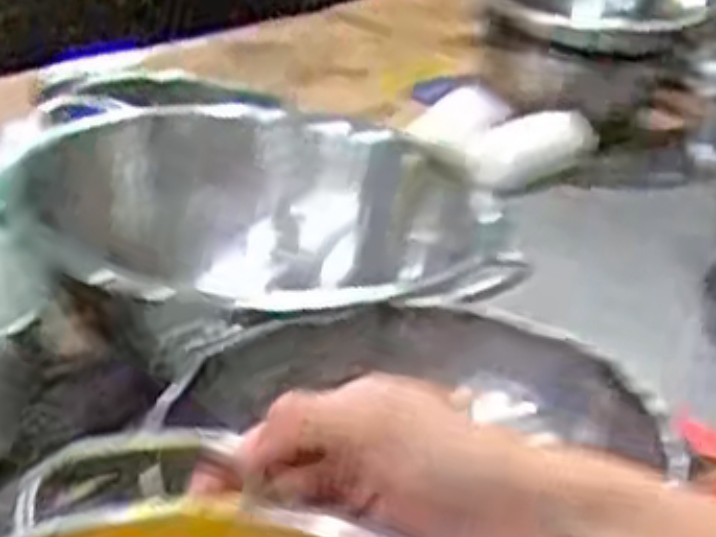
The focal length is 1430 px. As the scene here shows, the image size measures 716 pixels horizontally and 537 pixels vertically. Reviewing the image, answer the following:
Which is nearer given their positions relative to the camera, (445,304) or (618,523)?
(618,523)

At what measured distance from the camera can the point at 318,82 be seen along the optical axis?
174.3cm

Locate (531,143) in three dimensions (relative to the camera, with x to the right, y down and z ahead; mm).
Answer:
(178, -128, 1473)

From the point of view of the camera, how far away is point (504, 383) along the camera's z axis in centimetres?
85.0

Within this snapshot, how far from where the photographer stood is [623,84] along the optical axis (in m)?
1.53

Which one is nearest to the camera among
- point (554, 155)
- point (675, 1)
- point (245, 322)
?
point (245, 322)

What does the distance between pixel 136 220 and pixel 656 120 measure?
2.392ft

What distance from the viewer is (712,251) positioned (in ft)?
4.07

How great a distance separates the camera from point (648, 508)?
0.45 m

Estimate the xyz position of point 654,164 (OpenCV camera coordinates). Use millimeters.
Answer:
(319, -112, 1538)

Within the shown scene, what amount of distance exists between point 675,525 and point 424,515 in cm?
8.0

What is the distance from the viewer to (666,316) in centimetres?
122.0

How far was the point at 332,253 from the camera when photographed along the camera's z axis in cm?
107.7

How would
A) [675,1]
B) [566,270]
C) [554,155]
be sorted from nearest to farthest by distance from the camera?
[566,270], [554,155], [675,1]

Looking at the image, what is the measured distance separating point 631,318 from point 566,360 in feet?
1.36

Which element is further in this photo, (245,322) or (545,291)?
(545,291)

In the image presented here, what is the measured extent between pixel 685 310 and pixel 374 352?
0.44 m

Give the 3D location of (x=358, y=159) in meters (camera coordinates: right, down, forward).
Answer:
(0.000, -0.083, 1.121)

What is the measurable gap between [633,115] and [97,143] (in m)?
0.73

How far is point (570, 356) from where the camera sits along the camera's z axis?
826 millimetres

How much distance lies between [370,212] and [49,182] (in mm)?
229

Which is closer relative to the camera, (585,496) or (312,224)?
(585,496)

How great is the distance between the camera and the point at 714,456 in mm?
918
